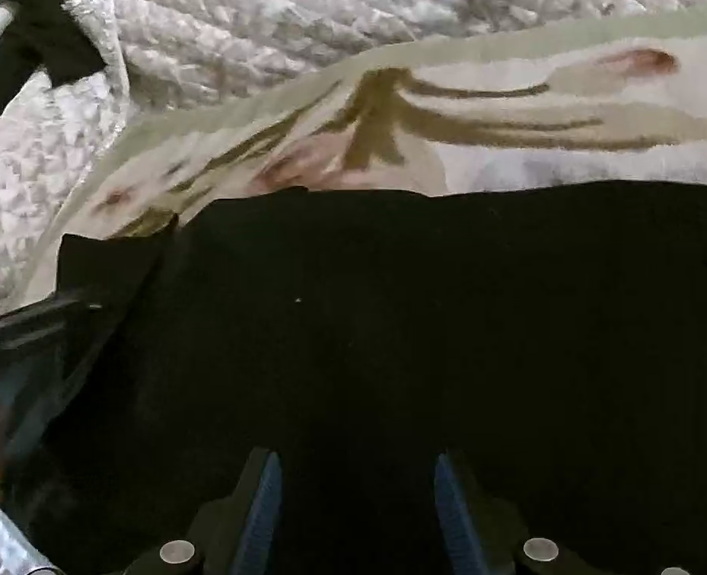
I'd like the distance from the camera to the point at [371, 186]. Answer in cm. 27.4 cm from the camera.
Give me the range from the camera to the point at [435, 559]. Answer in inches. Depth: 4.8 in.
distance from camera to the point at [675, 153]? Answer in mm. 191 mm or so.
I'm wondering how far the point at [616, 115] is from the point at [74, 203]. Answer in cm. I get 54.7 cm.
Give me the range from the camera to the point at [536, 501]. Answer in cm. Estimated at 11.8 cm.
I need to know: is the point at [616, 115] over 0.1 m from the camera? Yep
